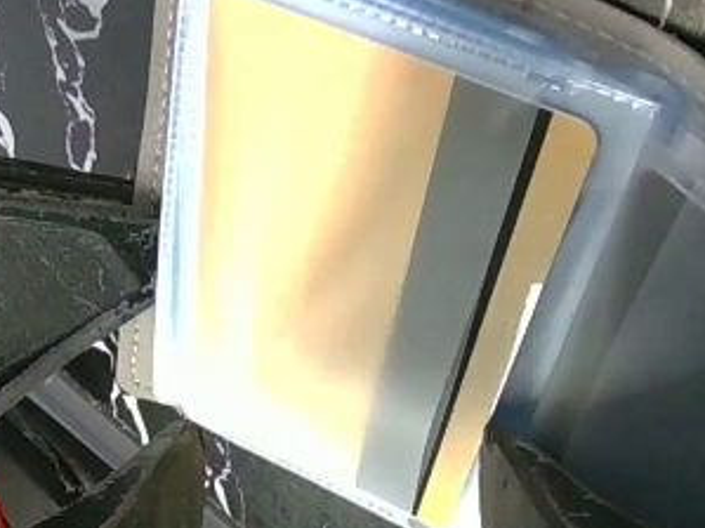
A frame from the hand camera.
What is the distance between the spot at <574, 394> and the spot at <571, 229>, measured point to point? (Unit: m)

0.026 meters

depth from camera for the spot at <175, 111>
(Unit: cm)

14.0 centimeters

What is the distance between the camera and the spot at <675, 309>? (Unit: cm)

11.1 centimeters

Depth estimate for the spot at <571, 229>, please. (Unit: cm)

11.4 centimeters

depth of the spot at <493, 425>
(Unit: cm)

13.8 centimeters

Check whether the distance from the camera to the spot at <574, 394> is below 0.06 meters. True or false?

false

